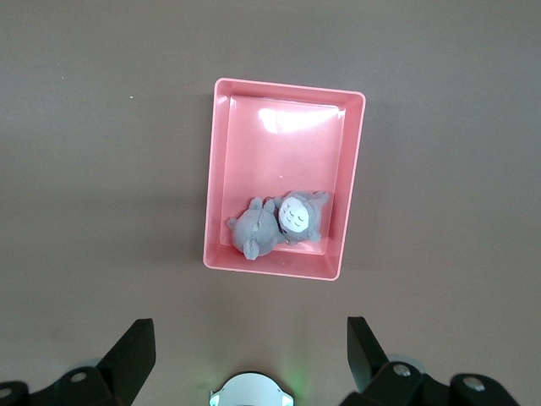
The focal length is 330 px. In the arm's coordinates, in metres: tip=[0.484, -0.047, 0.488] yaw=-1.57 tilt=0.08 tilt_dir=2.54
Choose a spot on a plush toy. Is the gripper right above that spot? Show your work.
Plush toy: at (256, 232)
Spot straight below the gripper: (276, 188)
Error right in the image ≈ -0.034 m
Error up in the image ≈ -0.070 m
Image right, in the arm's axes = (cos(yaw), sin(yaw)) = (cos(-1.57), sin(-1.57)) = (0.001, -1.000)
Image up, in the arm's axes = (-sin(yaw), cos(yaw)) = (1.000, 0.001)
Move = error right × image right + error up × image up = -0.034 × (0.001, -1.000) + (-0.070) × (1.000, 0.001) = (-0.070, 0.034) m
Target = tip + move = (0.484, -0.047) + (-0.070, 0.034) = (0.414, -0.013) m
Length of the move = √((-0.070)² + 0.034²) = 0.078 m
Lined up (within 0.02 m)? 0.078 ≥ 0.02, so no
